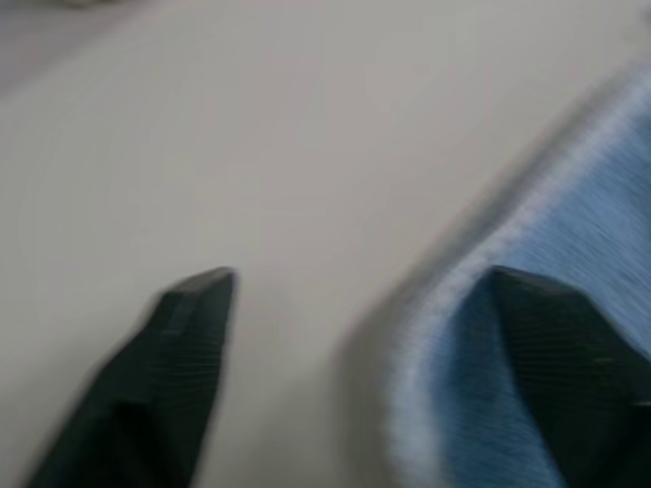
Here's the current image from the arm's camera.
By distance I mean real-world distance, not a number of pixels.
est. distance point (617, 258) to point (200, 289) = 10.5 centimetres.
point (414, 267) distance from point (225, 279) = 5.4 centimetres.
point (225, 279) depth = 9.4 centimetres.
viewer distance to point (332, 402) = 9.9 centimetres.
point (200, 289) depth from viewpoint = 8.0 centimetres.
nearer the camera, point (430, 423) or point (414, 267) = Point (430, 423).
3D distance between point (430, 423) and point (208, 275) = 6.1 centimetres.
camera range to point (208, 275) = 9.6 centimetres.
